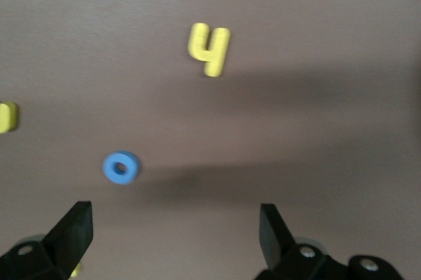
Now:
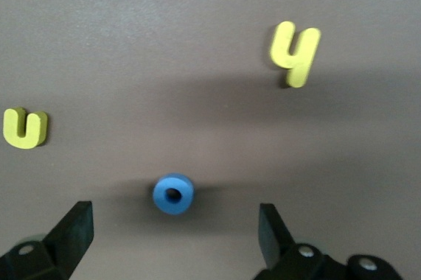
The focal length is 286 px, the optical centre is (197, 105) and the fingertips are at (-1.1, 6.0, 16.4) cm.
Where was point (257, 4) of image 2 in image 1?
[177, 9]
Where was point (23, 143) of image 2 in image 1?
out of view
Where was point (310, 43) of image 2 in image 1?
[222, 40]
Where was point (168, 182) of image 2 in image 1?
[115, 157]
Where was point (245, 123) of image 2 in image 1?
[175, 108]
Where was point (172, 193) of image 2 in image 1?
[119, 166]
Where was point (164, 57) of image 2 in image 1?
[106, 55]
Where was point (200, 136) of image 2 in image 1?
[140, 120]
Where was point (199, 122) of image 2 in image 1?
[138, 108]
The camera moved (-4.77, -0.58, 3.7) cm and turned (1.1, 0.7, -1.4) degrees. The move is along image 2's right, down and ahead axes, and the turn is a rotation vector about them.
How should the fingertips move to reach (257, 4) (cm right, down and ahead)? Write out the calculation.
Match in image 1: (177, 9)
Lens distortion: small
Without the rotation = (177, 9) rotated by (-1.1, -0.7, 1.4) degrees = (176, 14)
Shift in x = 176 - 257 = -81 px
Pixels from centre = 176 - 197 = -21 px
Depth = (focal length × move right - pixels from centre × move ahead) / shift = (286 × (-4.77) - (-21) × 3.7) / (-81) = (-1364.22 - (-77.7)) / (-81) = -1286.52 / (-81) = 15.9 cm
Right of the camera = (x - centre x) × depth / focal length = (257 - 197) × 15.9 / 286 = 3.3 cm
Down from the camera = (y - centre y) × depth / focal length = (4 - 105) × 15.9 / 286 = -5.6 cm
From the fingertips = (right, down, depth) - fingertips = (3.3, -5.6, 15.9) - (-1.1, 6.0, 16.4) = (4.4, -11.6, -0.5) cm
Between the fingers? no
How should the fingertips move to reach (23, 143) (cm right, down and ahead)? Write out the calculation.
Match in image 1: out of view, so can't triangulate
Estimated depth ≈ 17.4 cm
Right of the camera = (x - centre x) × depth / focal length = (23 - 197) × 17.4 / 286 = -10.6 cm
Down from the camera = (y - centre y) × depth / focal length = (143 - 105) × 17.4 / 286 = 2.3 cm
From the fingertips = (right, down, depth) - fingertips = (-10.6, 2.3, 17.4) - (-1.1, 6.0, 16.4) = (-9.5, -3.7, 1.0) cm
Between the fingers? no
